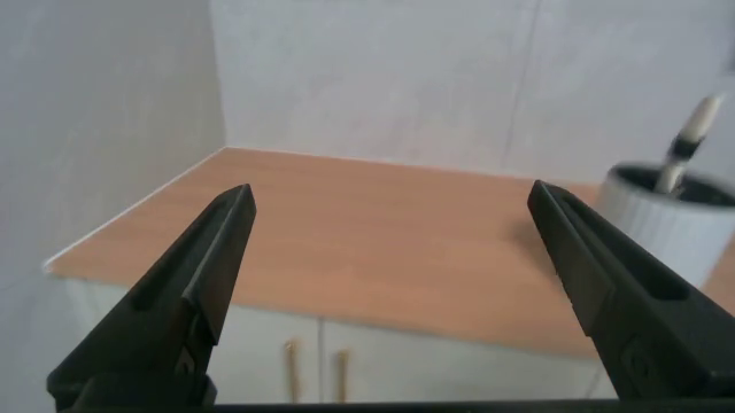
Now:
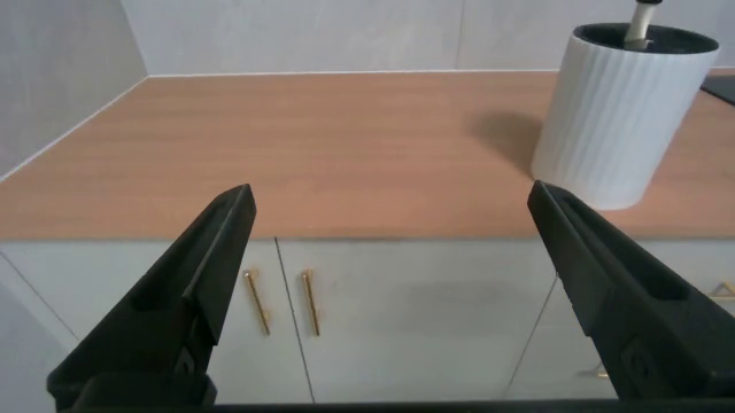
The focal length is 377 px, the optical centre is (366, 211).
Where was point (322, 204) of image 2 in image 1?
[365, 292]
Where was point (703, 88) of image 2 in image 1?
out of view
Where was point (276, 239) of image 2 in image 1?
[320, 319]
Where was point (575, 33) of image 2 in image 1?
[613, 171]
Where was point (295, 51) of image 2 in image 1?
[356, 139]
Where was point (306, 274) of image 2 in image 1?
[341, 355]
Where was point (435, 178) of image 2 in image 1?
[472, 280]
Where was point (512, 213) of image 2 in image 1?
[543, 328]
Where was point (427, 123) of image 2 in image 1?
[470, 223]
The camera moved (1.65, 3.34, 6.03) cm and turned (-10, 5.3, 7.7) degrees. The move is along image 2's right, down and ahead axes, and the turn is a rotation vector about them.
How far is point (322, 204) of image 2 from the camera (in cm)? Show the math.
Same point in image 1: (365, 292)
Lens distortion: small
With the camera's turn undone = (365, 292) rotated by (10, -5.3, -7.7) degrees = (337, 227)
Shift in y = 227 - 204 = 23 px
Pixels from centre = 227 - 211 = 16 px
Depth = (focal length × move down - pixels from centre × move ahead) / shift = (377 × 3.34 - 16 × 6.03) / 23 = (1259.18 - 96.48) / 23 = 1162.7 / 23 = 50.6 cm
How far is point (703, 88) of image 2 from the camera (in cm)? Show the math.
Same point in image 1: out of view, so can't triangulate
Depth by eye ≈ 85.4 cm
